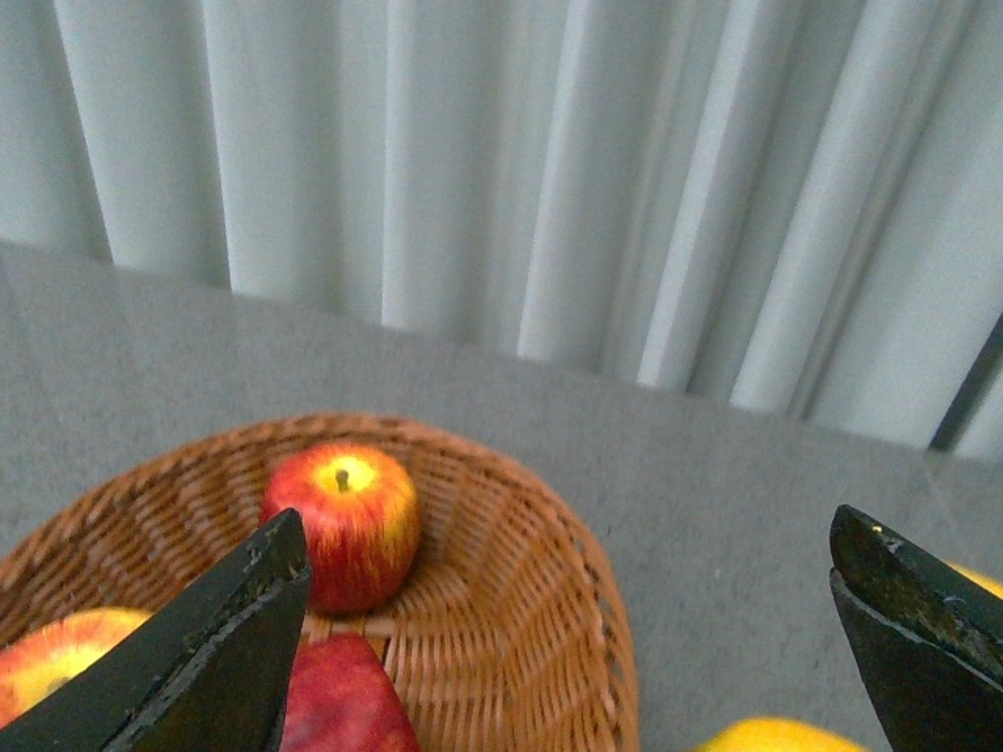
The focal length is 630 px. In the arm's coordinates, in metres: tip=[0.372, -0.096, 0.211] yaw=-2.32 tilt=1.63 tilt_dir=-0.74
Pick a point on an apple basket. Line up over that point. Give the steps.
Apple basket: pixel (502, 610)
Where the gripper would land: below the picture
Gap right in the picture ≈ 0.016 m
Gap up in the picture ≈ 0.131 m
Picture right, in the arm's axes = (cos(yaw), sin(yaw)) = (cos(-2.32), sin(-2.32)) = (-0.681, -0.732)
Picture up, in the arm's axes = (-sin(yaw), cos(yaw)) = (0.732, -0.681)
Move = gap right × picture right + gap up × picture up = 0.016 × (-0.681, -0.732) + 0.131 × (0.732, -0.681) = (0.085, -0.101) m
Target = tip + move = (0.372, -0.096) + (0.085, -0.101) = (0.457, -0.197) m
Distance to move = √(0.085² + (-0.101)²) = 0.132 m
Lined up before moving (within 0.02 m)? 0.132 ≥ 0.02, so no
